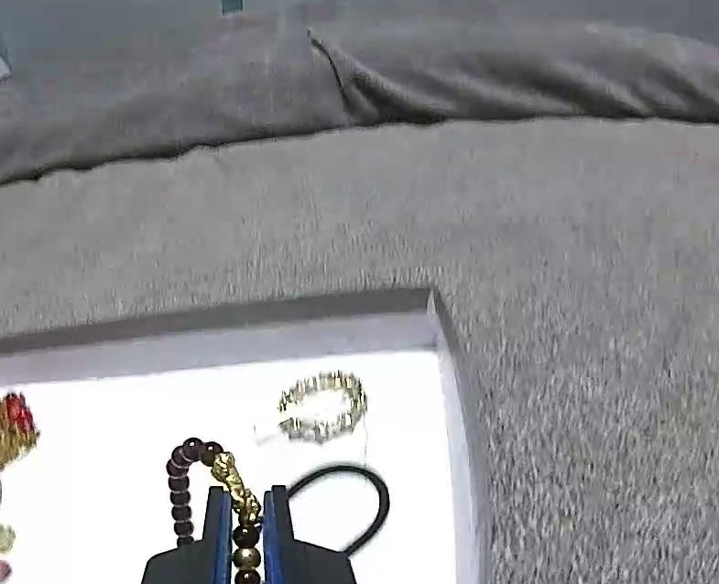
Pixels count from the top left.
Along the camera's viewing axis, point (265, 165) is 594 millimeters out.
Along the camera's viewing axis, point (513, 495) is 194 millimeters out.
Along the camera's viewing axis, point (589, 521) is 180 millimeters out.
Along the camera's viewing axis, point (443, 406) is 237 millimeters out.
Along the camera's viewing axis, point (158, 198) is 564 millimeters out.
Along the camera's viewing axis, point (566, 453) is 208 millimeters out.
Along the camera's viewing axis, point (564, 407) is 231 millimeters out.
